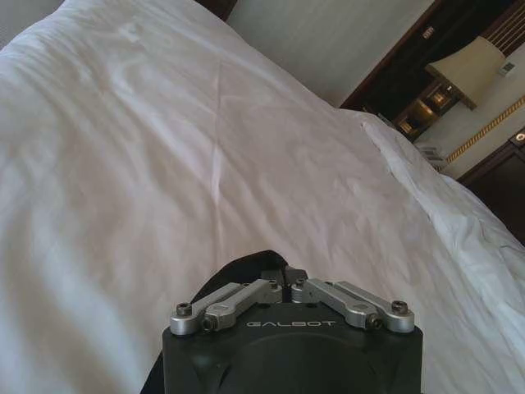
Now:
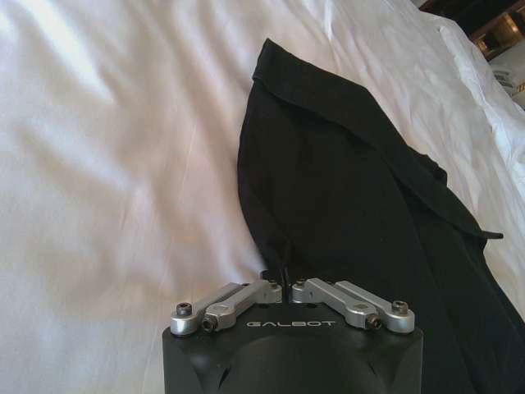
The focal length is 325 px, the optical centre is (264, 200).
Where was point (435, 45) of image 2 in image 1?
[357, 146]
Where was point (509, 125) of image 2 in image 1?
[443, 212]
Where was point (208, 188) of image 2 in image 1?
out of view
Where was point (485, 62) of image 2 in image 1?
[411, 147]
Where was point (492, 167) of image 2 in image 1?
[436, 267]
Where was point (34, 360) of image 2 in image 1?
out of view
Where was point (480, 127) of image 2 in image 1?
[415, 223]
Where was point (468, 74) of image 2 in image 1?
[396, 164]
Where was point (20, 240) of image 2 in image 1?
out of view
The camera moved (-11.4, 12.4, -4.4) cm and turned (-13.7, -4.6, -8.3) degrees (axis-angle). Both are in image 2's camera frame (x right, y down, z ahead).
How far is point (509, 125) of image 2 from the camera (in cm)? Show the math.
In image 1: (443, 212)
Lens distortion: small
Corrected for the turn = (443, 212) rotated by (13.7, 4.6, 8.3) degrees = (483, 162)
Disparity in y = 162 - 125 = 37 px
Pixels from centre = 162 - 200 = -38 px
Depth = (focal length * move down - pixels from centre * move ahead) / disparity = (325 * 12.4 - (-38) * (-4.4)) / 37 = (4030 - 167.2) / 37 = 3862.8 / 37 = 104.4 cm
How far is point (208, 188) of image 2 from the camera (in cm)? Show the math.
In image 1: out of view, so can't triangulate
Estimated depth ~ 21.6 cm
